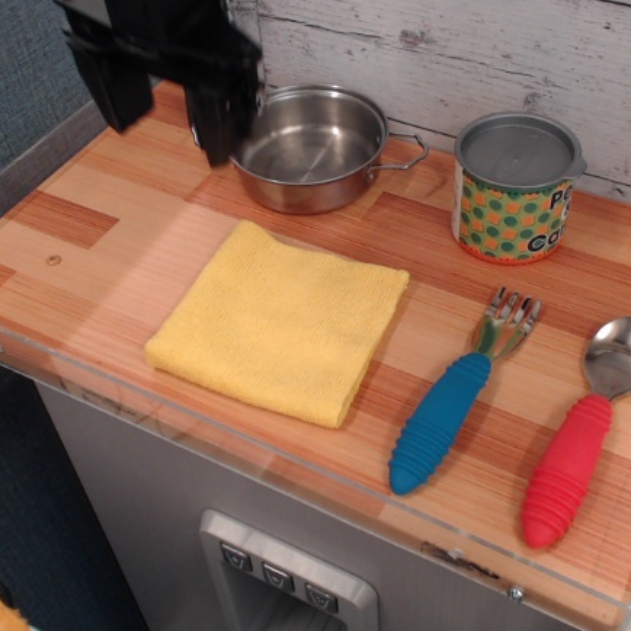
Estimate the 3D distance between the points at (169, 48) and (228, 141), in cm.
5.6
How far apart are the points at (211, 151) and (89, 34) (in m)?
0.07
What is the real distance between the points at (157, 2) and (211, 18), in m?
0.03
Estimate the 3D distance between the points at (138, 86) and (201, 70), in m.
0.06
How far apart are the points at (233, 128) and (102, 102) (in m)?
0.06
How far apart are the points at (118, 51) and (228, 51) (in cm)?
6.3
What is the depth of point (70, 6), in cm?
37.9
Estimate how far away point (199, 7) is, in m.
0.37
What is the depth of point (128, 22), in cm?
36.0
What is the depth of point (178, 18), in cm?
36.1
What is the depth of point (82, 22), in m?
0.39
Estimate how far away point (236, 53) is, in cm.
35.6
